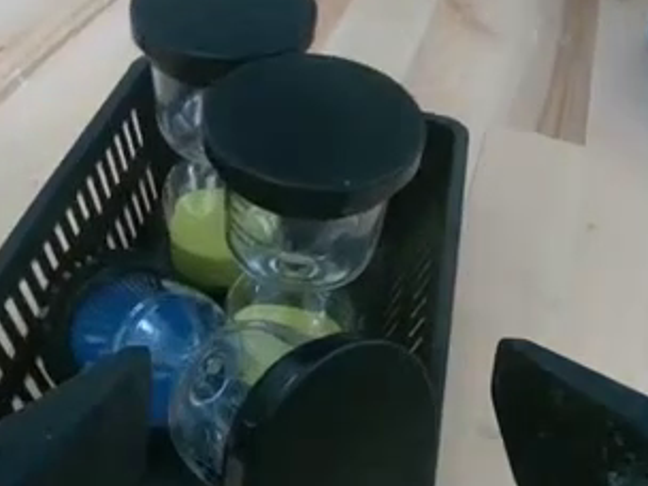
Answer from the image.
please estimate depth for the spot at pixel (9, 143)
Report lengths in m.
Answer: 0.271 metres
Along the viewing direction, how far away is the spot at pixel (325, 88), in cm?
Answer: 14.8 centimetres
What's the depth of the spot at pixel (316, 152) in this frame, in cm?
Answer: 13.4 centimetres
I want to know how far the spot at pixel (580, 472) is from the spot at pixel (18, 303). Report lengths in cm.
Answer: 13.9 centimetres
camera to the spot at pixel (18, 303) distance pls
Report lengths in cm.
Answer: 17.0 centimetres
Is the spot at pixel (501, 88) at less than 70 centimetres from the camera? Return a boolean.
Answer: true
